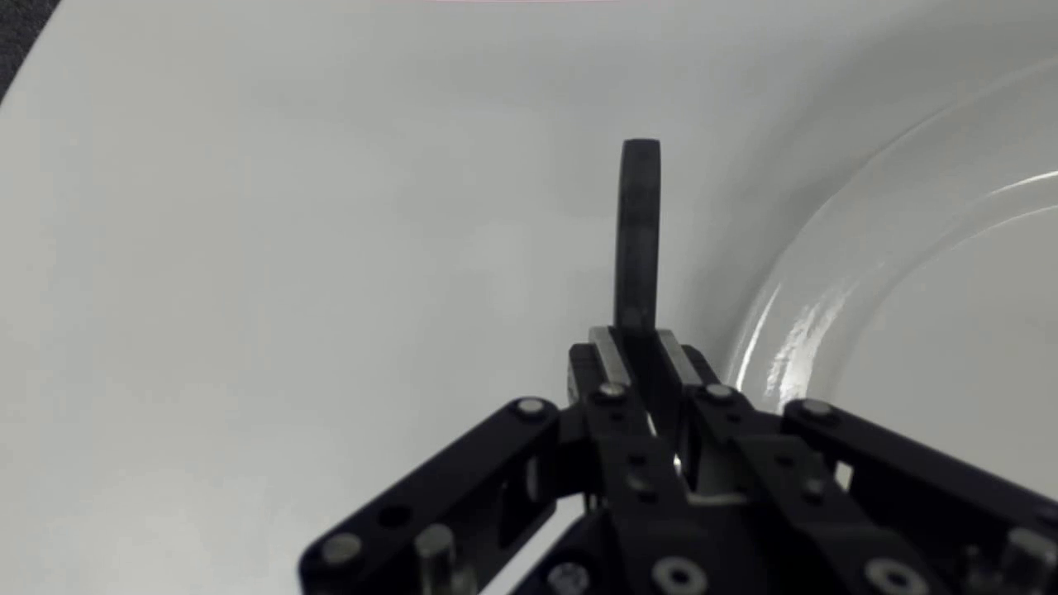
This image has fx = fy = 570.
**What width must the gripper clear to close on the knife? Reply in plain English.**
It measures about 1.2 cm.

**What's the span of the knife along its longest direction? Reply in plain English.**
Approximately 5.6 cm.

**What distance is the knife from the camera at? Reply in plain English.**
That's 16.0 cm.

